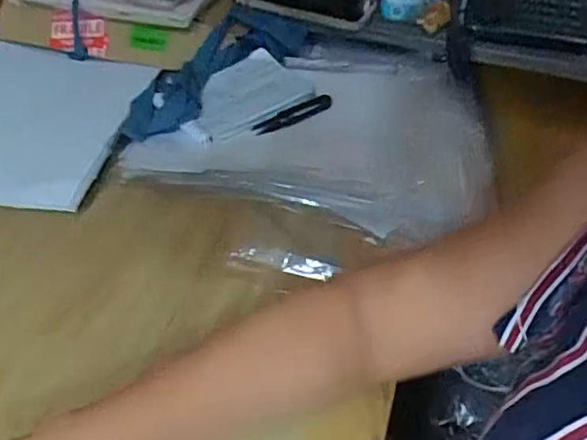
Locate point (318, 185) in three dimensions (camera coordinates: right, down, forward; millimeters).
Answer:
(24, -33, 563)

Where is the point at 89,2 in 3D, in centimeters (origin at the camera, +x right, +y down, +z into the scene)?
(-25.6, -27.3, 73.0)

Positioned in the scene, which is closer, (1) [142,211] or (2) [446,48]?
(1) [142,211]

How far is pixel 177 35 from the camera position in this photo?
28.12 inches

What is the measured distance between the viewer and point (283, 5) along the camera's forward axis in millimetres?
741

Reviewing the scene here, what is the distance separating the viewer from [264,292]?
0.51 metres

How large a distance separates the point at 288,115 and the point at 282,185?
128mm

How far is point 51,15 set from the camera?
0.75 m

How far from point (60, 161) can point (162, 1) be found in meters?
0.23

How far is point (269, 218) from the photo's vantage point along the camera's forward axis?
1.841 ft

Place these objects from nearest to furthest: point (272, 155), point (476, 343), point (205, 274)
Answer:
point (476, 343)
point (205, 274)
point (272, 155)

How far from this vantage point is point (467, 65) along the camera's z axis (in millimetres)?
696

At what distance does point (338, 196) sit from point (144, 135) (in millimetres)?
227

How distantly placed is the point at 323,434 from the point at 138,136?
0.37m

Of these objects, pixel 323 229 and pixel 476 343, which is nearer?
pixel 476 343

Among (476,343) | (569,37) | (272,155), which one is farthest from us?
(569,37)

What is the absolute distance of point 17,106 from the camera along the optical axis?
2.280 feet

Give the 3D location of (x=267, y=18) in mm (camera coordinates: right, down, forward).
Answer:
(-34, -261, 753)

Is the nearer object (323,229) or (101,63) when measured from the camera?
(323,229)

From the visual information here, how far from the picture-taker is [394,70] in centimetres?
70.2

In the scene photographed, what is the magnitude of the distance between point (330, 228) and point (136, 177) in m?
0.20

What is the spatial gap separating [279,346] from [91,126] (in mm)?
464

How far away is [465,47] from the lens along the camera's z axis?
0.70 m
